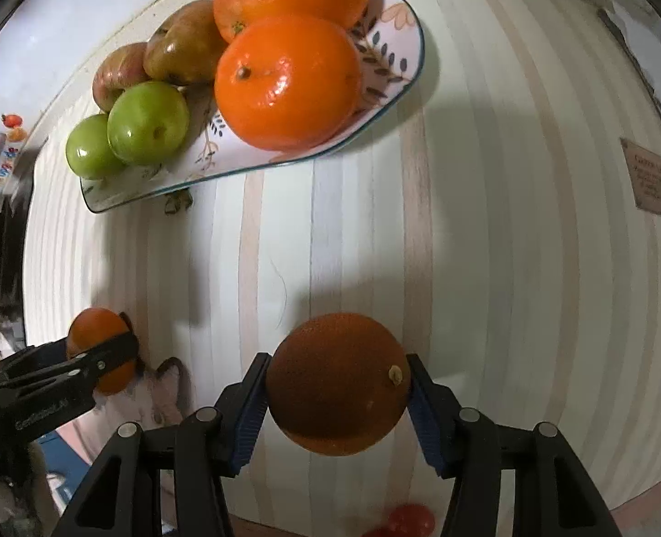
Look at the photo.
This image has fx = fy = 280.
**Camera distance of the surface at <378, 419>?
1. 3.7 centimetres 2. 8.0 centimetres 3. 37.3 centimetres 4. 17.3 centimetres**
2. 8.0 centimetres

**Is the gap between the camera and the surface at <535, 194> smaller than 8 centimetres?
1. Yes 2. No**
2. No

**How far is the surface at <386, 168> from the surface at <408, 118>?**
3.1 centimetres.

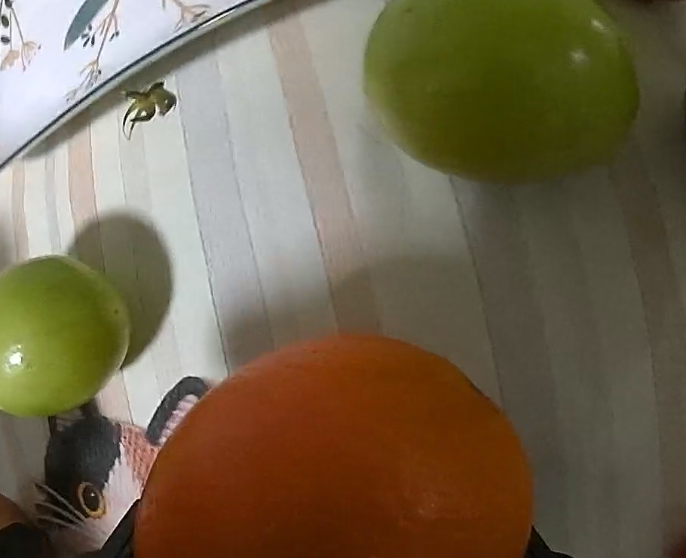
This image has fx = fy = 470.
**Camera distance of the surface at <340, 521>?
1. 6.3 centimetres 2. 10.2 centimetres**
1. 6.3 centimetres

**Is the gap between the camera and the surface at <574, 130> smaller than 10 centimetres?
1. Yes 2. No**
1. Yes

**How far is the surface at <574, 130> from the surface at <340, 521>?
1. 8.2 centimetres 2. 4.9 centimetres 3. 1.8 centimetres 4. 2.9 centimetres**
1. 8.2 centimetres

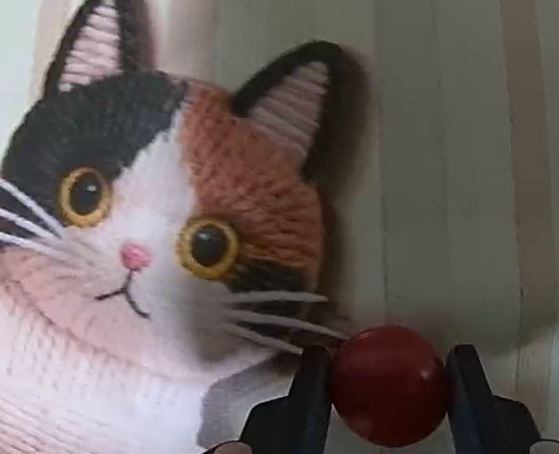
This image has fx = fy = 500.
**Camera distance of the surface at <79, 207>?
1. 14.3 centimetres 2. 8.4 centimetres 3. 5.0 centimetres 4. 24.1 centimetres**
1. 14.3 centimetres

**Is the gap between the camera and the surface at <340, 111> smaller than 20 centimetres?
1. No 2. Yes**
2. Yes

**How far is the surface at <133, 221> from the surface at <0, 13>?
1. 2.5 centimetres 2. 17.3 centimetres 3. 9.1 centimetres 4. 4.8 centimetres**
3. 9.1 centimetres

